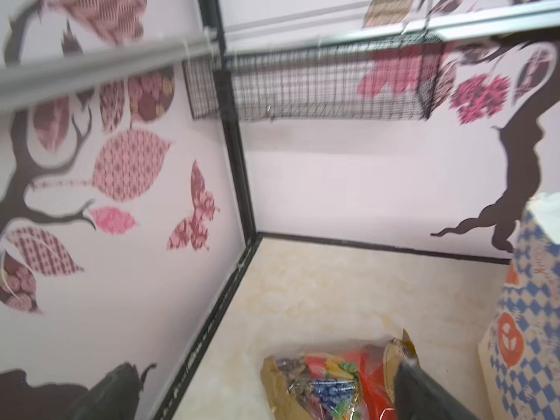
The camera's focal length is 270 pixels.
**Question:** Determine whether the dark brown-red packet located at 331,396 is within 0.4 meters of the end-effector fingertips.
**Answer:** Yes.

